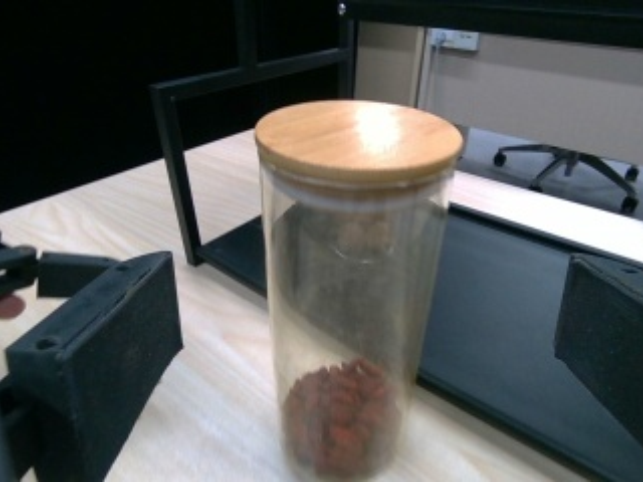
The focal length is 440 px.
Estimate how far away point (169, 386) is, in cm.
24.5
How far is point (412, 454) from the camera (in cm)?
21.3
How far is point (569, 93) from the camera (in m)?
1.406
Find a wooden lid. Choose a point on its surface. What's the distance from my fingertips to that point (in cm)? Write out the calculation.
Where the fingertips would meet: at (361, 275), depth ≈ 11.2 cm
Wooden lid: at (344, 141), depth ≈ 13.3 cm
Ahead = object depth − fingertip depth = 13.3 − 11.2 = 2.1 cm
Right of the fingertips ≈ -0.3 cm
Down from the fingertips ≈ -3.9 cm
Total distance = √(ahead² + right² + down²) = √(2.1² + (-0.3)² + (-3.9)²) = 4.4 cm
